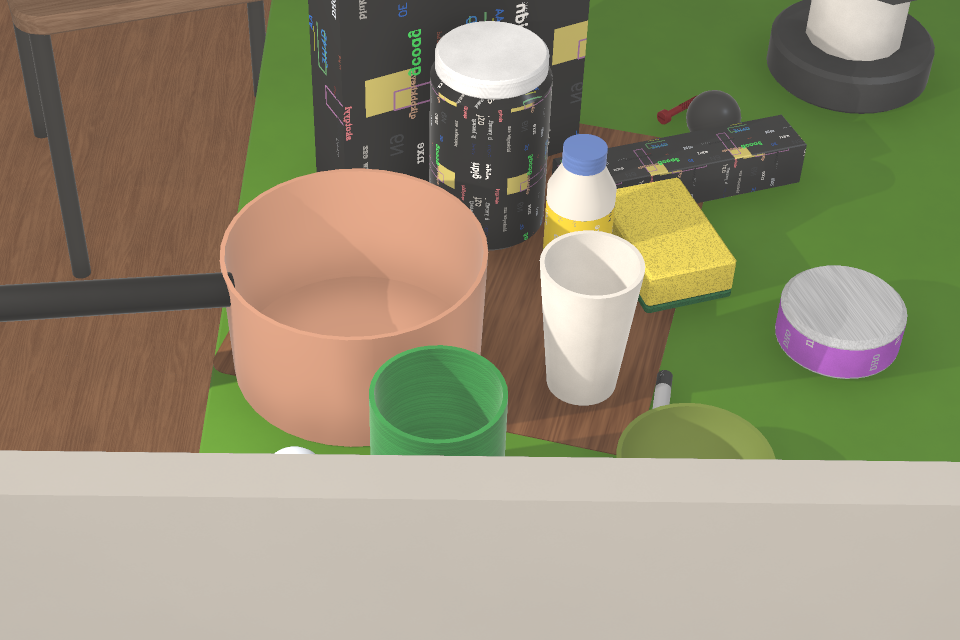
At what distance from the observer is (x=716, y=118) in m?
1.266

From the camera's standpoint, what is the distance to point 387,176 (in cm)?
110.2

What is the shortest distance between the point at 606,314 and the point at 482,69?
203mm

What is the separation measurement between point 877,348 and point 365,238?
0.355m

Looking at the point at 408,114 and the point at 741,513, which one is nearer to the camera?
the point at 741,513

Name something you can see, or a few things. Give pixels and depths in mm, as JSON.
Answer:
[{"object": "jar", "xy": [492, 126], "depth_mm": 1111}, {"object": "ball", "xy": [712, 111], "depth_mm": 1266}]

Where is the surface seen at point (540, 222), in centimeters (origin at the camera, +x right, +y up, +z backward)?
(4.4, 7.2, -120.3)

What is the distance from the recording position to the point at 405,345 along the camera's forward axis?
3.256 feet

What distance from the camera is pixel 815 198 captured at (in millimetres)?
1251

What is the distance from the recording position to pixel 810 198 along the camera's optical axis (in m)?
1.251

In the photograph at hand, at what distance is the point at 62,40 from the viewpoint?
9.779 ft

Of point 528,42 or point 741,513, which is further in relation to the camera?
point 528,42

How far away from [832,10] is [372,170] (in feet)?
1.436

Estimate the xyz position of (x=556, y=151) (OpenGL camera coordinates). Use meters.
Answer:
(0.060, 0.132, -1.280)

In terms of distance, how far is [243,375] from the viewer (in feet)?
3.466

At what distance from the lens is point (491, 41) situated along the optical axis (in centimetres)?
112.8

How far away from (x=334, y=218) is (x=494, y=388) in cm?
22.3

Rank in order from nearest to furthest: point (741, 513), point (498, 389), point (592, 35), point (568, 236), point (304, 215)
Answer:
point (741, 513) → point (498, 389) → point (568, 236) → point (304, 215) → point (592, 35)
